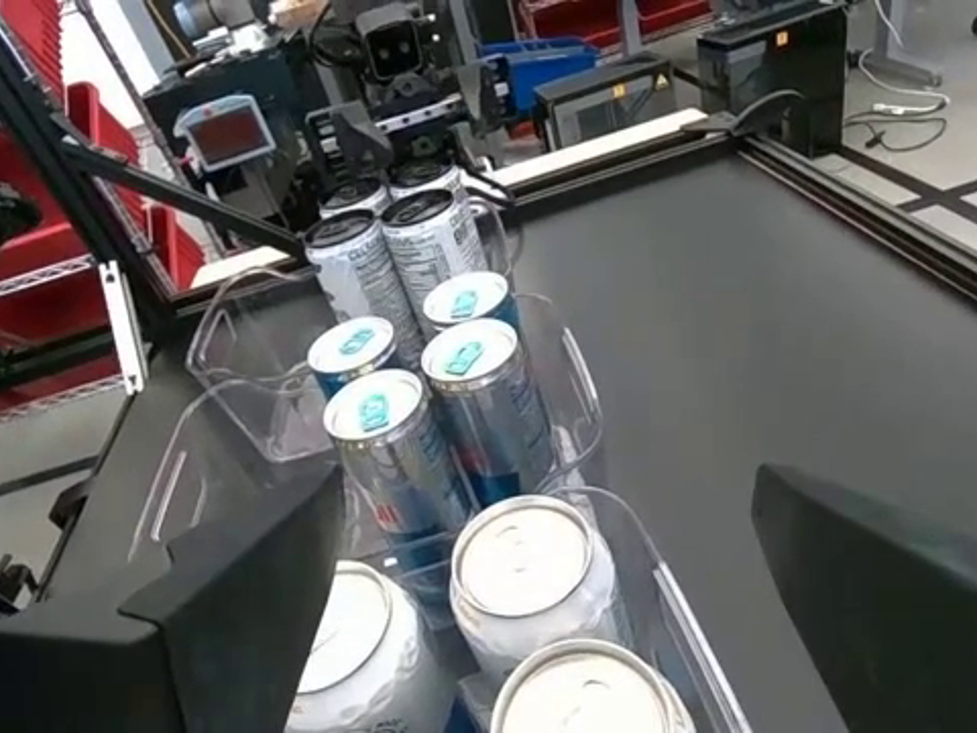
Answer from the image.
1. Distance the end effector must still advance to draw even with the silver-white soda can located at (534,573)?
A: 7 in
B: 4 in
B: 4 in
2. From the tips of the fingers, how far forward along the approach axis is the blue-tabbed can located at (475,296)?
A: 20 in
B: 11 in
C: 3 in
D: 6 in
B: 11 in
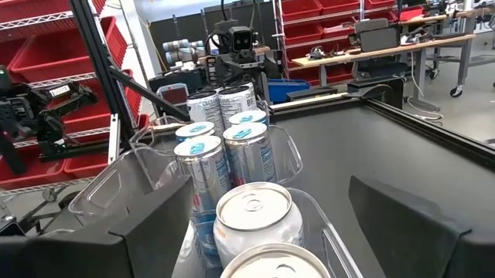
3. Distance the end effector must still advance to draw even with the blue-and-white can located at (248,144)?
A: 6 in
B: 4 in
A: 6 in
